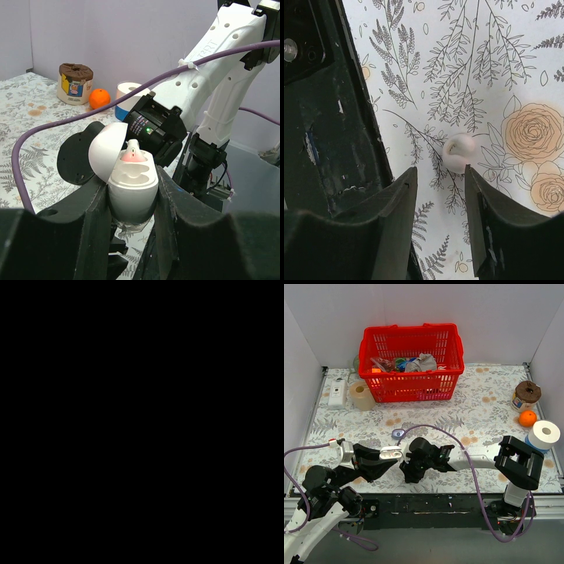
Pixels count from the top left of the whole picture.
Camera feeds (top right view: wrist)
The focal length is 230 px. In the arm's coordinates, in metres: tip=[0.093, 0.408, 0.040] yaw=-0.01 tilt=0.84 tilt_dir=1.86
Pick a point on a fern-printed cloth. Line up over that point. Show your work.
Fern-printed cloth: pixel (536, 52)
Spot straight below the gripper: (451, 165)
Error right in the picture ~ 0.056 m
Error up in the picture ~ 0.077 m
Picture right, in the arm's axes = (cos(yaw), sin(yaw)) = (cos(-0.01), sin(-0.01)) = (1.000, -0.010)
Picture up, in the arm's axes = (-sin(yaw), cos(yaw)) = (0.010, 1.000)
Move = error right * picture right + error up * picture up = 0.056 * (1.000, -0.010) + 0.077 * (0.010, 1.000) = (0.057, 0.076) m
New position = tip + move = (0.093, 0.408) + (0.057, 0.076) = (0.150, 0.484) m
Length of the move = sqrt(0.057**2 + 0.076**2) = 0.095 m
Lined up already (within 0.02 m)? 0.095 >= 0.02, so no
